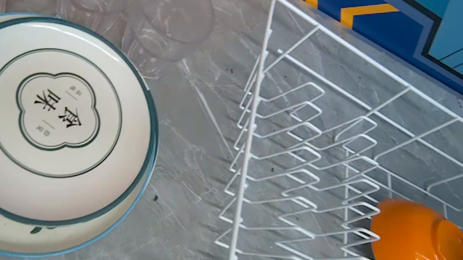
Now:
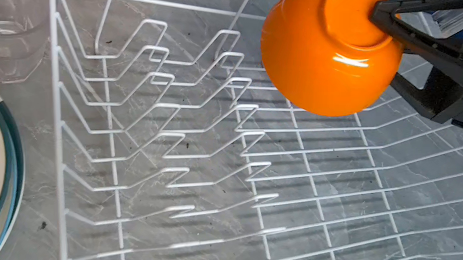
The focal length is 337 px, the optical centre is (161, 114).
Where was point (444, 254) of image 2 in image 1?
out of view
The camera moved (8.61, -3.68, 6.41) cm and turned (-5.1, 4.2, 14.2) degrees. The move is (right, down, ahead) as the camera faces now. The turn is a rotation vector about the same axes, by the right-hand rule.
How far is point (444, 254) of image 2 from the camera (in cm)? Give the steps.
In image 1: out of view, so can't triangulate
Depth by eye ≈ 44.7 cm
